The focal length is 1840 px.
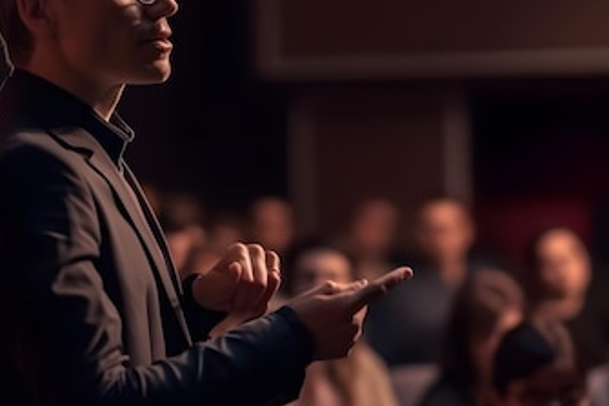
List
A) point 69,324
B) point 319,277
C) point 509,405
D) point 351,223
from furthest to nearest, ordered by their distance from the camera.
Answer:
point 351,223 > point 319,277 > point 509,405 > point 69,324

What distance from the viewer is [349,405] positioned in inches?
169

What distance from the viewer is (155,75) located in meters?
1.73

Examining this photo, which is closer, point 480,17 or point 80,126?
point 80,126

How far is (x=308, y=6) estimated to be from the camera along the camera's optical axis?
27.1ft

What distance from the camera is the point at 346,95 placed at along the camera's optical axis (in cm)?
842

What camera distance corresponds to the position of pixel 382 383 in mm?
4371

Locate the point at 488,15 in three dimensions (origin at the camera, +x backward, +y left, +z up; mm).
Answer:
(-8215, -823, 840)

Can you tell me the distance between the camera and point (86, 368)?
5.04 feet

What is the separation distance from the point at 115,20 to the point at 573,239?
3.61m

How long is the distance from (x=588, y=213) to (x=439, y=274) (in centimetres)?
336

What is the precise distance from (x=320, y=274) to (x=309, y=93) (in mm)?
4087

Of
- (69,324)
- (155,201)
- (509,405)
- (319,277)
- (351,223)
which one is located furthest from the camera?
(351,223)

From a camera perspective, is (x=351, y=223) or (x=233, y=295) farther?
(x=351, y=223)

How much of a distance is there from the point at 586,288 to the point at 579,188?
354 centimetres

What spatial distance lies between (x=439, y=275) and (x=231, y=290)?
412 centimetres

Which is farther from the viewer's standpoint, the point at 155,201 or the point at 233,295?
the point at 155,201

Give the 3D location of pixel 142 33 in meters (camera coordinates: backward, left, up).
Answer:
(-1.72, 0.15, 0.16)

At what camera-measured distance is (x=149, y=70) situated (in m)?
1.72

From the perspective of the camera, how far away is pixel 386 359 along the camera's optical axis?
5265 mm

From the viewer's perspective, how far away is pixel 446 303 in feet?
18.3

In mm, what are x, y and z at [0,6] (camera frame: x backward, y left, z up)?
(-1761, 291, 188)

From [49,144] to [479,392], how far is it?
2691mm
